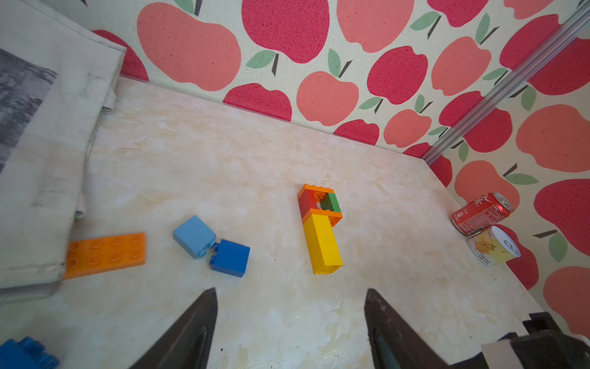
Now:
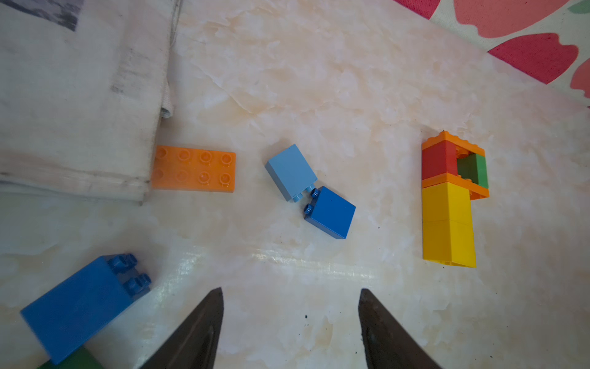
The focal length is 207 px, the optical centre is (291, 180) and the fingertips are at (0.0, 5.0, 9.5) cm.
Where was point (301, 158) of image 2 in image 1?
[201, 224]
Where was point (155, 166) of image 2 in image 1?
[69, 256]
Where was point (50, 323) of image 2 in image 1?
out of view
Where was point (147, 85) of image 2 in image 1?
[64, 197]
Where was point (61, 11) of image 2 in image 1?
out of view
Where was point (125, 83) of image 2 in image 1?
[44, 199]
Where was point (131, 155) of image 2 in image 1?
[47, 248]
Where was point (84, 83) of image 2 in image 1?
[5, 205]
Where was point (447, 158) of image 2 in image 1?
[310, 200]
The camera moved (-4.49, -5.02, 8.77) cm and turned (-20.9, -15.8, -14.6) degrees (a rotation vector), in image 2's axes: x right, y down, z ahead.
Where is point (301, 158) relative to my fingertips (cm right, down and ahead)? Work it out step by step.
In image 1: (201, 224)
Lens distortion: small
Corrected for the turn = (201, 224) rotated by (20.9, 15.8, 14.6) degrees = (265, 132)
Shift in x = 265 - 301 = -36 px
Pixels from centre = 265 - 291 = -26 px
Depth = (focal length × move right - pixels from centre × move ahead) / shift = (207 × (-4.49) - (-26) × 8.77) / (-36) = (-929.43 - (-228.02)) / (-36) = -701.41 / (-36) = 19.5 cm
Right of the camera = (x - centre x) × depth / focal length = (301 - 291) × 19.5 / 207 = 0.9 cm
Down from the camera = (y - centre y) × depth / focal length = (158 - 180) × 19.5 / 207 = -2.1 cm
Offset = (right, down, depth) - fingertips = (0.9, -2.1, 19.5) - (0.0, 5.0, 9.5) = (0.9, -7.1, 10.0) cm
Would the fingertips close on that exact spot? no
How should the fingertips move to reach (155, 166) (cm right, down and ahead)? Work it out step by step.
In image 1: (69, 256)
Lens distortion: small, but non-square pixels can throw off triangulation
Depth by eye ≈ 15.8 cm
Right of the camera = (x - centre x) × depth / focal length = (155 - 291) × 15.8 / 207 = -10.4 cm
Down from the camera = (y - centre y) × depth / focal length = (166 - 180) × 15.8 / 207 = -1.1 cm
Offset = (right, down, depth) - fingertips = (-10.4, -1.1, 15.8) - (0.0, 5.0, 9.5) = (-10.4, -6.1, 6.3) cm
Would the fingertips close on that exact spot? no
